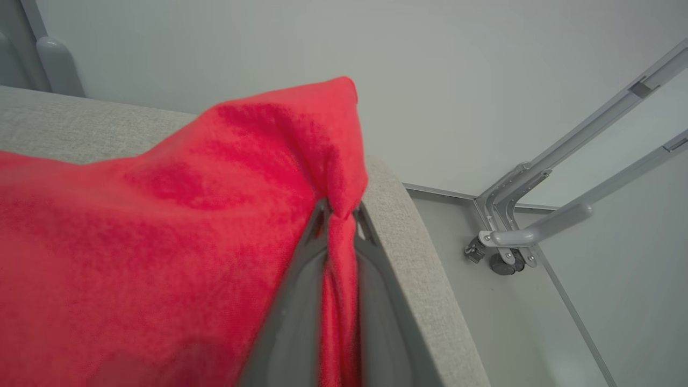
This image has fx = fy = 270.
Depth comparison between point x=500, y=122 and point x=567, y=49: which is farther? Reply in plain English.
Between point x=500, y=122 and point x=567, y=49, the object deeper in the scene is point x=500, y=122.
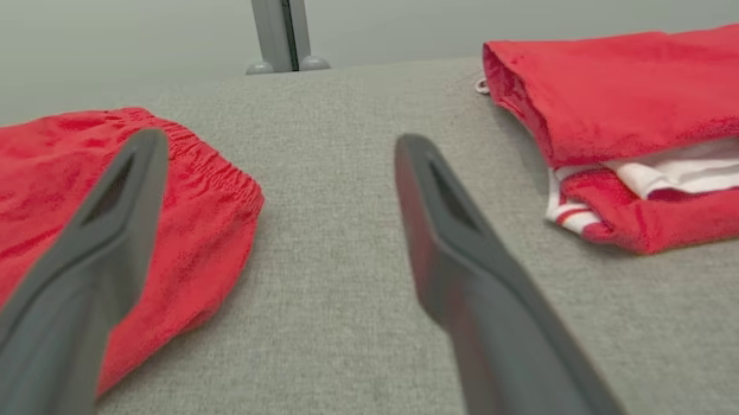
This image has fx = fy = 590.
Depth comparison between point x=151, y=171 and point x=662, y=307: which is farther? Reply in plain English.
Between point x=151, y=171 and point x=662, y=307, the object deeper in the scene is point x=662, y=307.
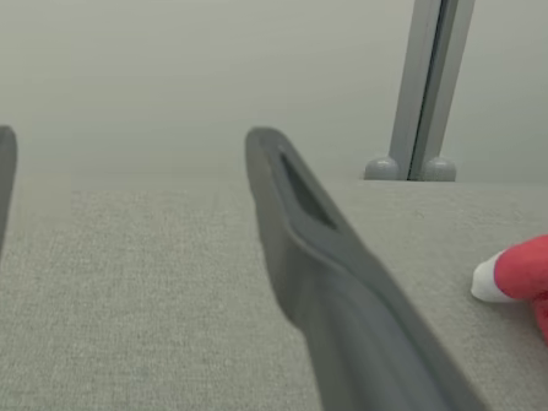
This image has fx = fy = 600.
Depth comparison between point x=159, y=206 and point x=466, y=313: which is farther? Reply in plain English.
Between point x=159, y=206 and point x=466, y=313, the object deeper in the scene is point x=159, y=206.
